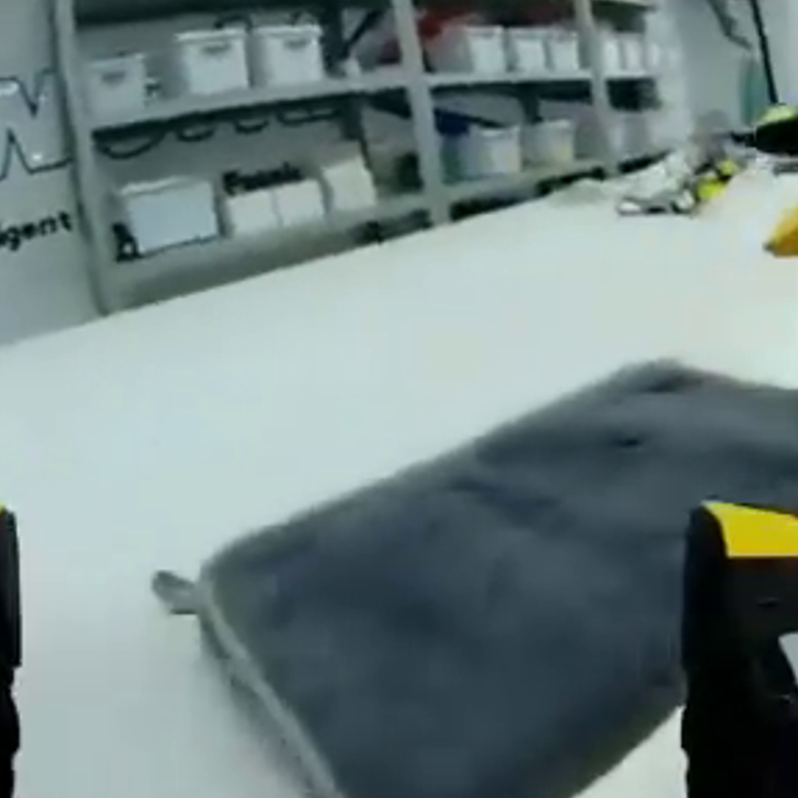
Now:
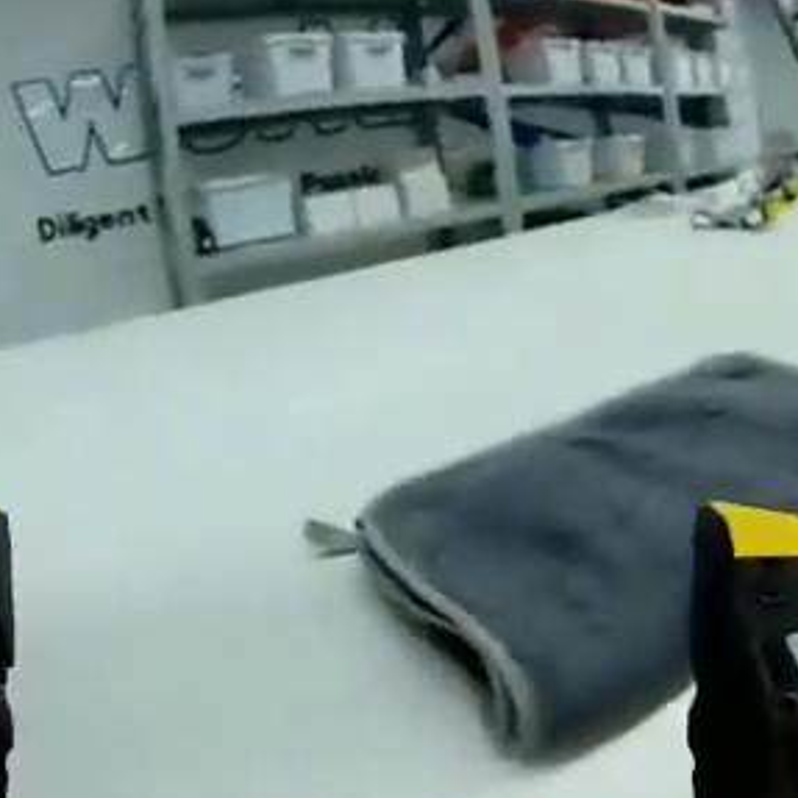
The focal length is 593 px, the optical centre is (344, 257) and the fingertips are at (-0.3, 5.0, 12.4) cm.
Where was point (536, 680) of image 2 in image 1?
out of view
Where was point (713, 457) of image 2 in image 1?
[628, 498]
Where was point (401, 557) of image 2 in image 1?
[234, 631]
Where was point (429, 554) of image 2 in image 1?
[266, 629]
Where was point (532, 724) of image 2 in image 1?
out of view
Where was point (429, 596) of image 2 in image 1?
[256, 686]
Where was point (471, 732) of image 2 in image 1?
out of view
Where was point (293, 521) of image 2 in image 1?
[148, 570]
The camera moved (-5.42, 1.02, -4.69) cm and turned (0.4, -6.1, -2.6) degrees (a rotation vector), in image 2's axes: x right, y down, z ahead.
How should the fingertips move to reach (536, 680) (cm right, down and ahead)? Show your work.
Same point in image 1: out of view, so can't triangulate
Estimated depth ≈ 15.5 cm
Right of the camera ≈ 6.5 cm
Down from the camera ≈ 14.3 cm
Offset = (right, down, depth) - fingertips = (6.5, 14.3, 15.5) - (-0.3, 5.0, 12.4) = (6.8, 9.3, 3.1) cm
Would the fingertips close on that exact spot? no
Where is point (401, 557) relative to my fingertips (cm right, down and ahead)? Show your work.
Same point in image 1: (234, 631)
Lens distortion: too large to triangulate
Estimated depth ≈ 24.7 cm
Right of the camera ≈ 2.6 cm
Down from the camera ≈ 13.8 cm
Offset = (right, down, depth) - fingertips = (2.6, 13.8, 24.7) - (-0.3, 5.0, 12.4) = (2.9, 8.8, 12.3) cm
Would the fingertips close on that exact spot? no
